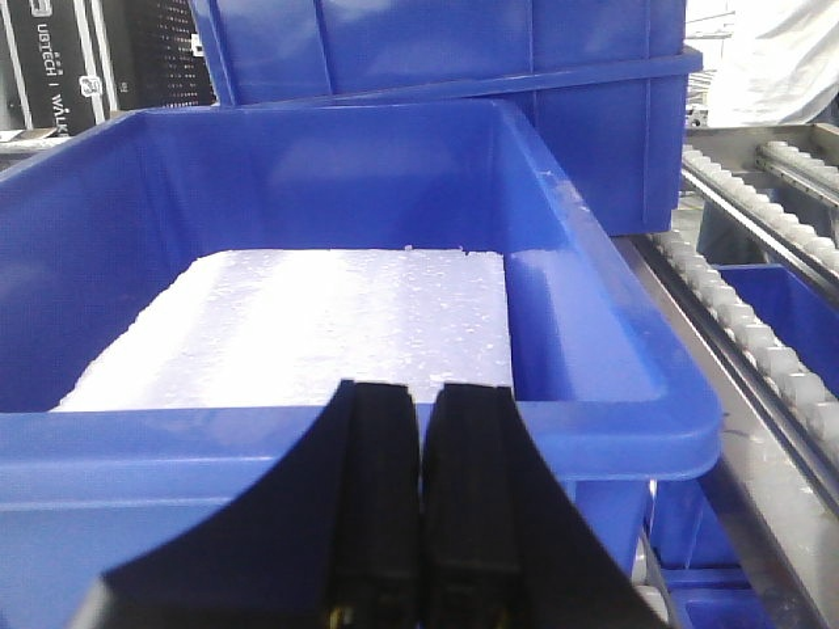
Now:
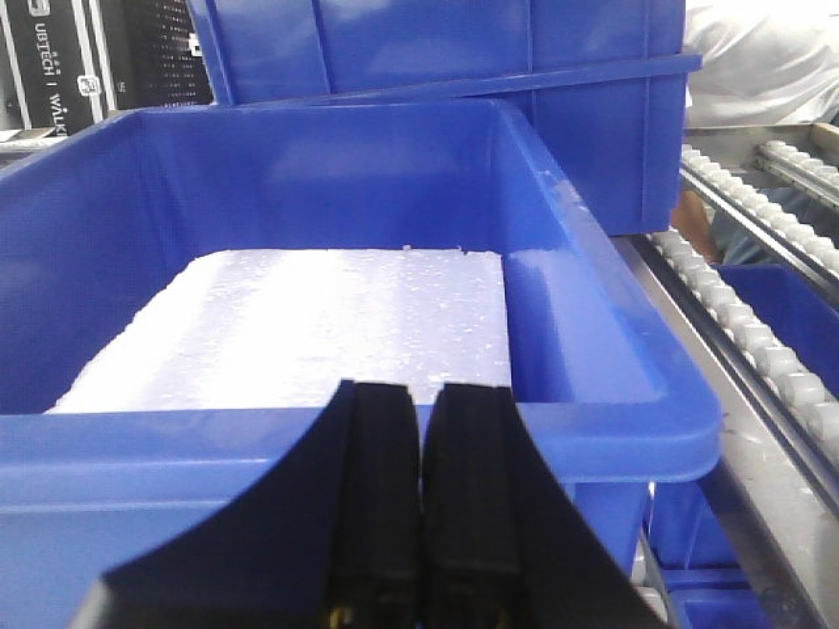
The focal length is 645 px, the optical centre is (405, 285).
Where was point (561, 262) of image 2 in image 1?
[562, 262]
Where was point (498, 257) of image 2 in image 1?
[500, 257]
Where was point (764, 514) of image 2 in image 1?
[765, 513]
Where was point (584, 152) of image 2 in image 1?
[585, 153]
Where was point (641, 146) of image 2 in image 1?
[642, 146]
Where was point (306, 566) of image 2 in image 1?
on the gripper
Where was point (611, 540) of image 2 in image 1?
[612, 539]
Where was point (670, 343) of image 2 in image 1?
[671, 343]
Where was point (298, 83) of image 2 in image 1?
[300, 83]
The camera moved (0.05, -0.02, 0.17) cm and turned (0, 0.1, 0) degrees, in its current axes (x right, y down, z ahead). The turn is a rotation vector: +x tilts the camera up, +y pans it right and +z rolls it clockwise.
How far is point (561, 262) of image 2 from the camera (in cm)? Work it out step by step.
Same point in image 1: (562, 262)
Lens distortion: small
With the camera's turn undone = (562, 262) rotated by (0, -0.1, 0) degrees = (561, 262)
Disparity in x = 561 - 561 = 0 px, too small to triangulate
Depth ≈ 28.6 cm
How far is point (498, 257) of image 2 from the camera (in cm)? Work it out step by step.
Same point in image 1: (500, 257)
Lens distortion: small
With the camera's turn undone = (500, 257) rotated by (0, -0.1, 0) degrees = (499, 257)
Disparity in x = 499 - 498 = 1 px, too small to triangulate
Depth ≈ 48.4 cm
